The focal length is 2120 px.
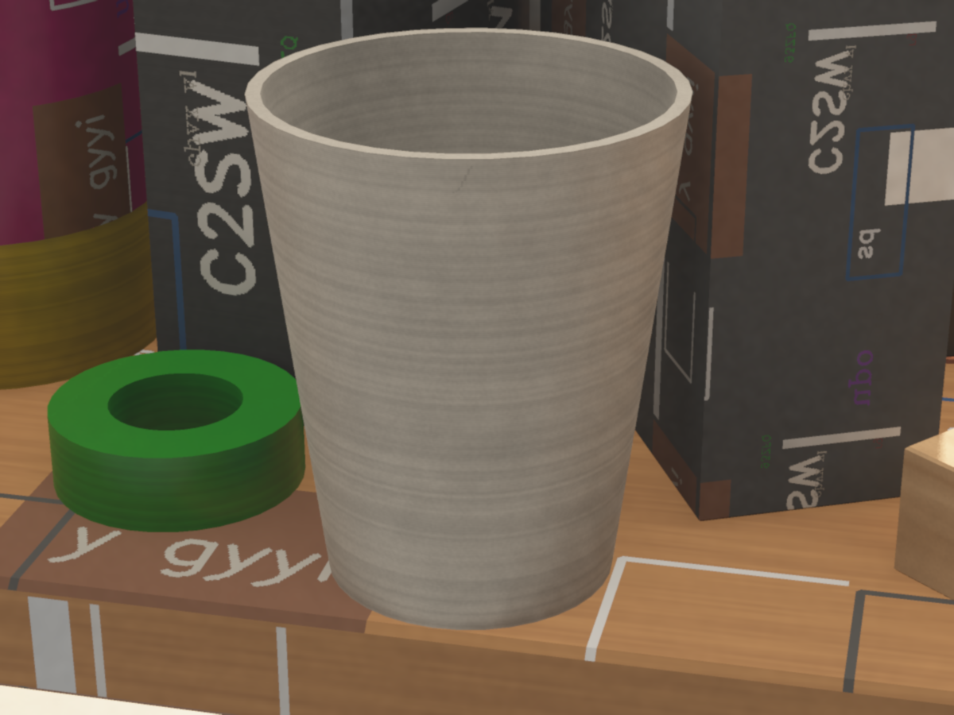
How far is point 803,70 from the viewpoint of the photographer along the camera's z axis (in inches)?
17.49

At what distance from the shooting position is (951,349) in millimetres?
566

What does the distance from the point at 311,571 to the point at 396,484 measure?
0.048 meters

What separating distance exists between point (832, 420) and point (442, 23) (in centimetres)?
14.4

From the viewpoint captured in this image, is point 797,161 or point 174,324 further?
point 174,324

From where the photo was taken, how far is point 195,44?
50.0cm

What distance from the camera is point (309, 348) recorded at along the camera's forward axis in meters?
0.428

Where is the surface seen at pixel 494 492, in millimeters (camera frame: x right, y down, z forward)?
(3, 27, 426)

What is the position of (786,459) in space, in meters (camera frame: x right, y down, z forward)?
(0.071, 0.023, 0.482)

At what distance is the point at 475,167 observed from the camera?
15.28 inches

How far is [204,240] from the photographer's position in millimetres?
520

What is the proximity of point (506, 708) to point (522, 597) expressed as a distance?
0.080ft

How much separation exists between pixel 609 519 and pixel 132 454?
11.0cm

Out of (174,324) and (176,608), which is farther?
(174,324)

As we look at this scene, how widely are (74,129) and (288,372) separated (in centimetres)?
8.3

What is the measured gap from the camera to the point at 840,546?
1.562ft

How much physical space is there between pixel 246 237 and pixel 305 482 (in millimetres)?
62

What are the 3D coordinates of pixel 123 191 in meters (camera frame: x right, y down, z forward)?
(-0.092, -0.043, 0.552)

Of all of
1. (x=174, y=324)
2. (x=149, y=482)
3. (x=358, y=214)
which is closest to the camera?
(x=358, y=214)

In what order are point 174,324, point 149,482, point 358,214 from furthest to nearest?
point 174,324 > point 149,482 > point 358,214

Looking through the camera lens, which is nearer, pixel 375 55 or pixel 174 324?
pixel 375 55

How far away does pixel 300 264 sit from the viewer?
418 mm

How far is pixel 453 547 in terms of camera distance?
43.3 centimetres
